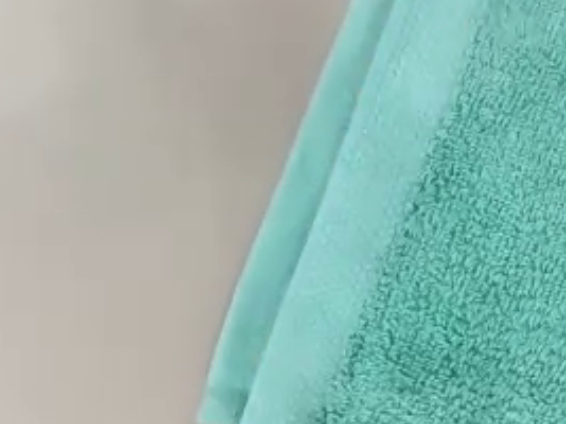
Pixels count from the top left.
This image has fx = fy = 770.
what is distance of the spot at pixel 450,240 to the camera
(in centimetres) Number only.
18.1
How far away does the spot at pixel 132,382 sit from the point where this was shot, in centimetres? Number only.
20.3
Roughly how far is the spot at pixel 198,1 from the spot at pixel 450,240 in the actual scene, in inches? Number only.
3.4
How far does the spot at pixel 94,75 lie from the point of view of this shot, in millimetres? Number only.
199
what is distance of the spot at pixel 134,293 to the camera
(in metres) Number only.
0.201
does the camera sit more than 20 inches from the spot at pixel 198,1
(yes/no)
no
